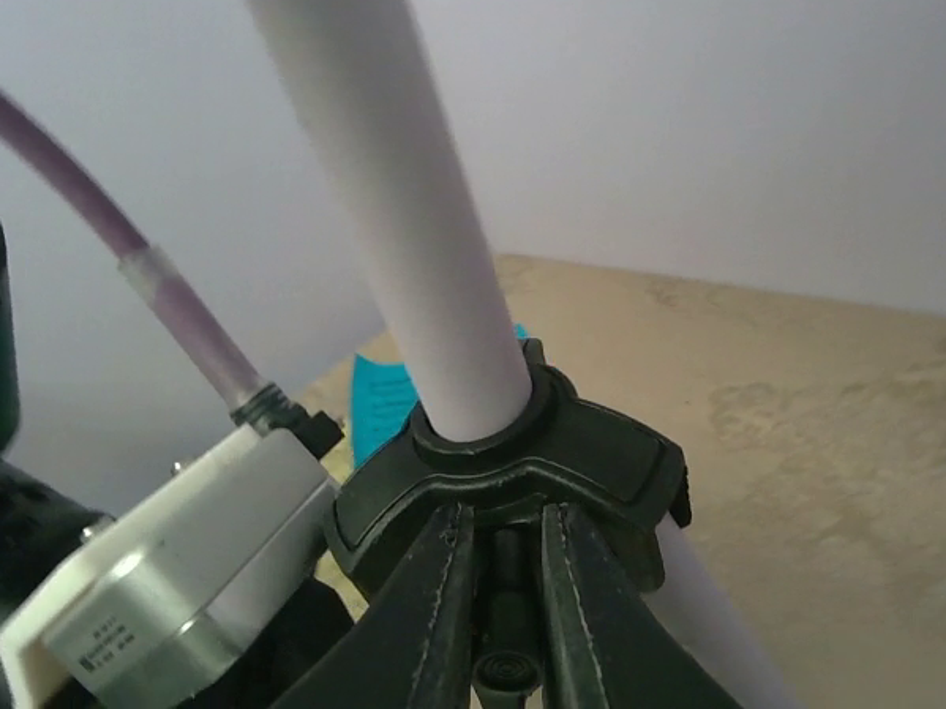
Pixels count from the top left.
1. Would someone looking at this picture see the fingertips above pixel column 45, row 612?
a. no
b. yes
b
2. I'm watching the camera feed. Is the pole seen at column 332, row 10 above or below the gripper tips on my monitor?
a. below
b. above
b
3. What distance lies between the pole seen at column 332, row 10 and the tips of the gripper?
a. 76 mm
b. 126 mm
a
